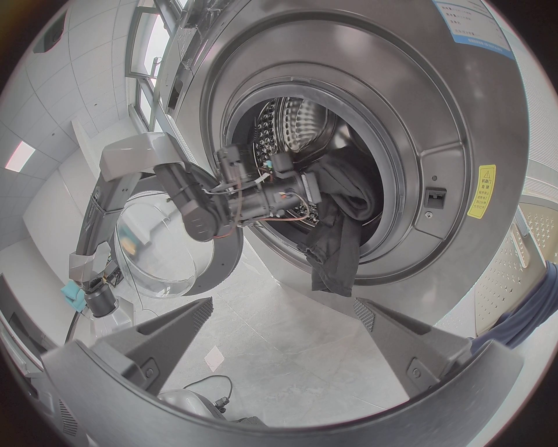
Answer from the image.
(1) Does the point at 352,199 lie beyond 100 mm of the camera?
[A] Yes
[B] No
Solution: [A] Yes
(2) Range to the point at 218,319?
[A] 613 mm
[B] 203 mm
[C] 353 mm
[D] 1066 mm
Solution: [A] 613 mm
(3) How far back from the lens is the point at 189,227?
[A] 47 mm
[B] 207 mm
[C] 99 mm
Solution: [B] 207 mm
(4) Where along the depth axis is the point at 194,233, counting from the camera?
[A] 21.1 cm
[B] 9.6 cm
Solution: [A] 21.1 cm
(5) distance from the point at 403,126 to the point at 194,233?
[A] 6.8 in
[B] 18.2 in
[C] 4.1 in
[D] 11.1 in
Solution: [D] 11.1 in
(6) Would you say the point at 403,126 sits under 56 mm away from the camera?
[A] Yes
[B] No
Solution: [B] No
